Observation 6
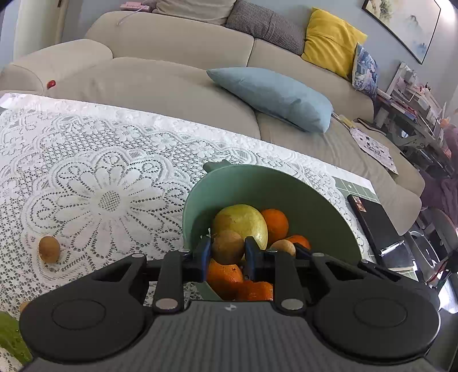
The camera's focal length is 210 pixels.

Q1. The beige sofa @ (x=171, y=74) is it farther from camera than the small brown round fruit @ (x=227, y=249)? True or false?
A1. true

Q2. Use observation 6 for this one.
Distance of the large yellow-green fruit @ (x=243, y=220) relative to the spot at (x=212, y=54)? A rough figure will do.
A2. 107 cm

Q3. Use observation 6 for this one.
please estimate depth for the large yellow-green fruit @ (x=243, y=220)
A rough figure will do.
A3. 21 cm

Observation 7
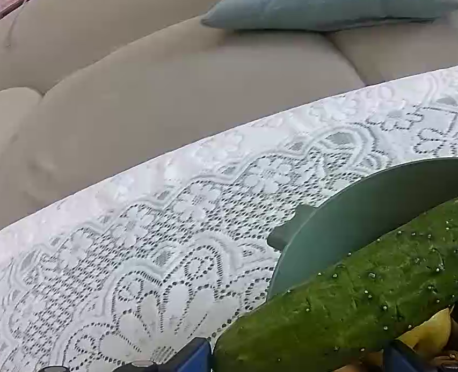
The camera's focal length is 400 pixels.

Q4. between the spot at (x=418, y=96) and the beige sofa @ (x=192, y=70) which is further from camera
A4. the beige sofa @ (x=192, y=70)

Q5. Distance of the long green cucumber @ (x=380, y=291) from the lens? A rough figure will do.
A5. 13 cm

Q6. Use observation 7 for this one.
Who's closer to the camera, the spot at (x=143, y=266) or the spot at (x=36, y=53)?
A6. the spot at (x=143, y=266)

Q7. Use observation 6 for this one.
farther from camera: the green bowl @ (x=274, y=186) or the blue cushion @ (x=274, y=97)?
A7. the blue cushion

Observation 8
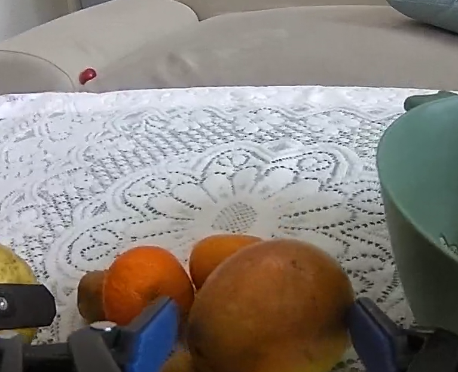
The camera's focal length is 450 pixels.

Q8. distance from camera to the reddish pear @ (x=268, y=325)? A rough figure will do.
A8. 13 cm

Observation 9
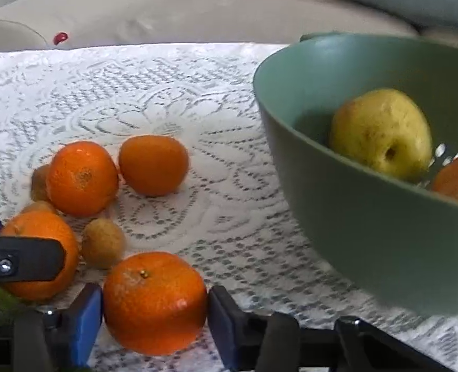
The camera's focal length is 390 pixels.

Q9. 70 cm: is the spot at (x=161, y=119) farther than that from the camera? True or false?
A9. false

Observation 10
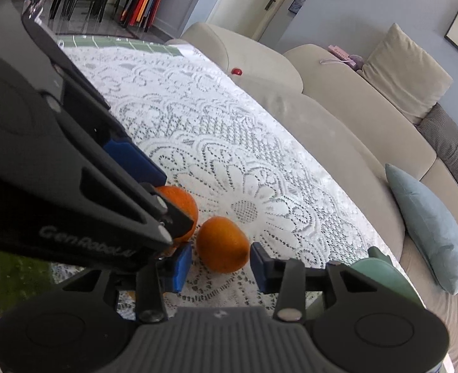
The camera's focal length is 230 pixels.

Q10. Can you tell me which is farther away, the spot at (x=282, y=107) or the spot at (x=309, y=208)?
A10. the spot at (x=282, y=107)

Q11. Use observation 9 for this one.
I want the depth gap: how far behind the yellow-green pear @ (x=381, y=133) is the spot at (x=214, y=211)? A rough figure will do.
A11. 4 cm

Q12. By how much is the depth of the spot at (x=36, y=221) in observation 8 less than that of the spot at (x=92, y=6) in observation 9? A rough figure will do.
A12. 58 cm

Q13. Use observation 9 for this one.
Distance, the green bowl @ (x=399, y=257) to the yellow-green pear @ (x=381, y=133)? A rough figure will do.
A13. 9 cm

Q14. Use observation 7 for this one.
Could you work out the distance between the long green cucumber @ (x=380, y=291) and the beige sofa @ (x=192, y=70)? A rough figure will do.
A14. 59 cm

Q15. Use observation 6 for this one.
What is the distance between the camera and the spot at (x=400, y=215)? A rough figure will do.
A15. 78 cm

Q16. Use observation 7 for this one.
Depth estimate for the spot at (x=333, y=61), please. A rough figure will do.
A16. 59 cm

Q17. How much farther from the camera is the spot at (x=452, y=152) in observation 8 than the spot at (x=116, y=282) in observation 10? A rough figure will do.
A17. 14 cm

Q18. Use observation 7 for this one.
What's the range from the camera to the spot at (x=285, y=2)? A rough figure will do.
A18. 62 cm

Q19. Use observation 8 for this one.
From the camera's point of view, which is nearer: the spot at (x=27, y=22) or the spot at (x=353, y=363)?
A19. the spot at (x=353, y=363)

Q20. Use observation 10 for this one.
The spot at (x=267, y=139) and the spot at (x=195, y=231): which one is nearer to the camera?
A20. the spot at (x=195, y=231)

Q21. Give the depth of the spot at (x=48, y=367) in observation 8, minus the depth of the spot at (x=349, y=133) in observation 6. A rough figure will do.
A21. -82 cm

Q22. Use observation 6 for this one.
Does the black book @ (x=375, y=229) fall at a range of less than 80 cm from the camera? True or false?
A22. true

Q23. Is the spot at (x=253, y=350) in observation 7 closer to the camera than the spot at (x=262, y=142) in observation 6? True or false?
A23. true

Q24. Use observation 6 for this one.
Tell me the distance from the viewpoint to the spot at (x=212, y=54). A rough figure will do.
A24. 96 cm

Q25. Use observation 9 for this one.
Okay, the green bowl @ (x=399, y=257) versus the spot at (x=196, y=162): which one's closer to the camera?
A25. the green bowl @ (x=399, y=257)

